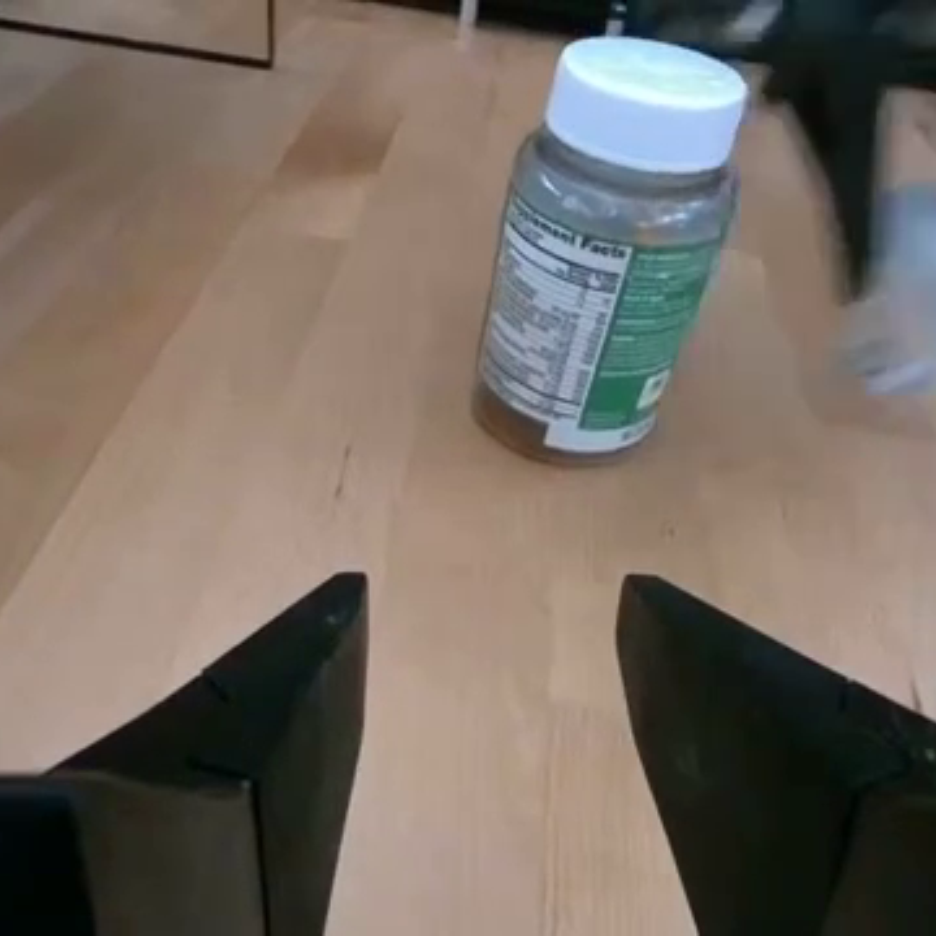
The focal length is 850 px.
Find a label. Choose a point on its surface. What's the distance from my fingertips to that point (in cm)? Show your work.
Where the fingertips would meet: at (493, 624), depth: about 11.0 cm
Label: at (596, 300), depth: about 22.9 cm
Ahead = object depth - fingertip depth = 22.9 - 11.0 = 11.9 cm
Right of the fingertips: about 3.9 cm
Down from the fingertips: about -6.7 cm
Straight-line distance = sqrt(ahead^2 + right^2 + down^2) = sqrt(11.9^2 + 3.9^2 + (-6.7)^2) = 14.2 cm
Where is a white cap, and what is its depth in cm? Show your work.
Pixel: (648, 100)
Edges: (553, 80), (734, 129)
Span in pixels = sqrt((734 - 553)^2 + (129 - 80)^2) = 188 px
True span: about 4.7 cm
Distance from the camera = focal length * true span / span in pixels = 850 * 4.7 / 188 = 21.2 cm
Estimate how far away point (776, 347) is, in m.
0.340
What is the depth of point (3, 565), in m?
0.221
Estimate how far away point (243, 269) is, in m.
0.338
